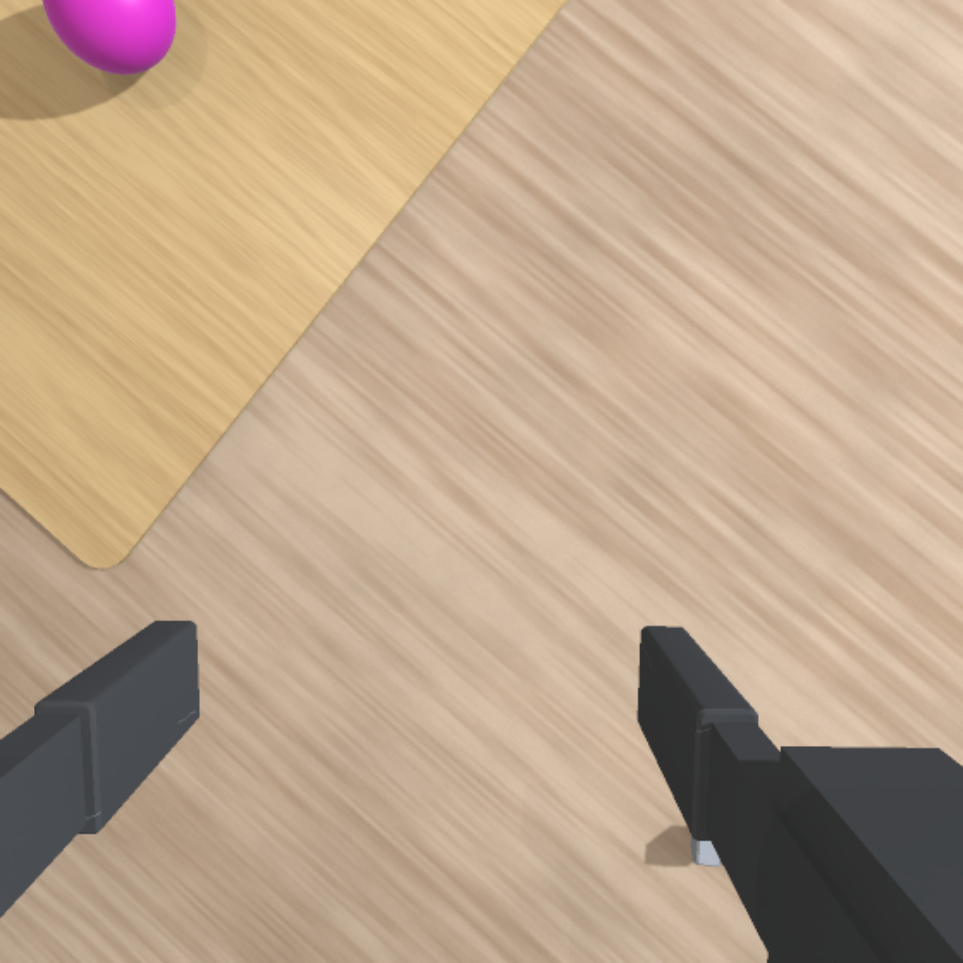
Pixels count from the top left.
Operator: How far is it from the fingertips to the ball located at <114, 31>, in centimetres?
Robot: It's 25.0 centimetres.
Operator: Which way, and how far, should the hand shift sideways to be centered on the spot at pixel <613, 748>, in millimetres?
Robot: 59 millimetres right to line up with the spot at pixel <613, 748>.
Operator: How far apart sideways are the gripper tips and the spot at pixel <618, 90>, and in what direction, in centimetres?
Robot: Around 6.0 centimetres right.
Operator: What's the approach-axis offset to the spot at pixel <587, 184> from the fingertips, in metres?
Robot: Still 0.161 metres.
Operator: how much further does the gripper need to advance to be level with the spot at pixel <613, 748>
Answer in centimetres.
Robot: Still 14.0 centimetres.
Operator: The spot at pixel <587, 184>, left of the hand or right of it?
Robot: Should be right.
